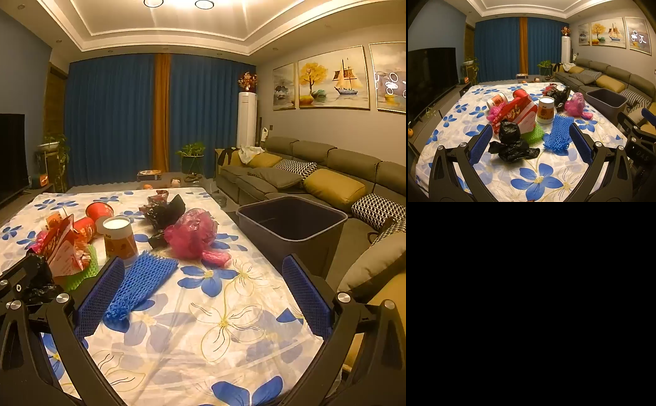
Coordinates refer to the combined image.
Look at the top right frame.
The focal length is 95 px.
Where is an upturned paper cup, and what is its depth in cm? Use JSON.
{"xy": [545, 111], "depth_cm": 32.0}
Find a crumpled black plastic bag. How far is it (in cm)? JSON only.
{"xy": [511, 144], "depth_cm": 19.9}
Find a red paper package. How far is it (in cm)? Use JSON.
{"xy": [516, 115], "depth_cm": 26.5}
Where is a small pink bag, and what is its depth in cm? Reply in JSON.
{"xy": [494, 113], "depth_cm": 31.0}
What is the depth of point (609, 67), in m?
1.473
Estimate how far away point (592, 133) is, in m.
0.263
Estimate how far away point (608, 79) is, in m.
1.371
